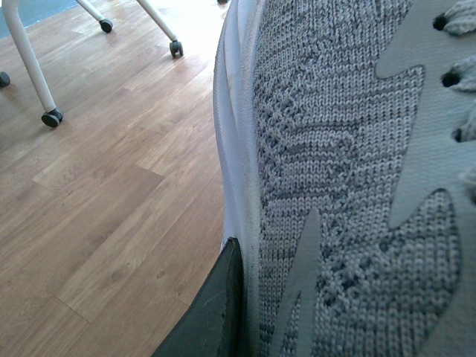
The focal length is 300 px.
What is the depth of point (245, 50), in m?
0.11
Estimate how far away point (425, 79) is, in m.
0.07
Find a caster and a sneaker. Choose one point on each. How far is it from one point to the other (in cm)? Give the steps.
Caster: at (52, 118), depth ≈ 86.8 cm
Sneaker: at (344, 98), depth ≈ 7.6 cm
Gap across the image ≈ 59.8 cm
Depth gap = 86.8 - 7.6 = 79.2 cm
Distance = √(gap across the image² + depth gap²) = √(59.8² + 79.2²) = 99.2 cm
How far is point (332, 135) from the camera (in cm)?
7.5
